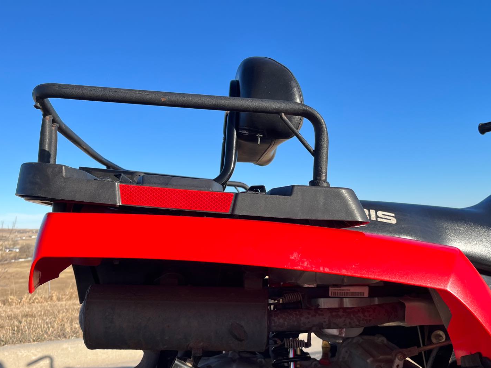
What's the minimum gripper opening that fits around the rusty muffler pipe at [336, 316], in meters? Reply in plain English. The width of the rusty muffler pipe at [336, 316] is 0.041 meters.
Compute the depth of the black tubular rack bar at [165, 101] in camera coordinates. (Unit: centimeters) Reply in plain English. From the viewpoint of this photo, the black tubular rack bar at [165, 101] is 106.0 centimeters away.
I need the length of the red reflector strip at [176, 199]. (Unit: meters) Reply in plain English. The overall length of the red reflector strip at [176, 199] works out to 0.172 meters.
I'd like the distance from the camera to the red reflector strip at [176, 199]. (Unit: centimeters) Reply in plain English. Measured from the camera, the red reflector strip at [176, 199] is 102.0 centimeters away.
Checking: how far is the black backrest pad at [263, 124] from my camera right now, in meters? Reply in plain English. In this image, the depth of the black backrest pad at [263, 124] is roughly 1.376 meters.
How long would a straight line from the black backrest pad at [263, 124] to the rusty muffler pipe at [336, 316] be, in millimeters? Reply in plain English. Taking depth into account, the black backrest pad at [263, 124] and the rusty muffler pipe at [336, 316] are 432 millimeters apart.
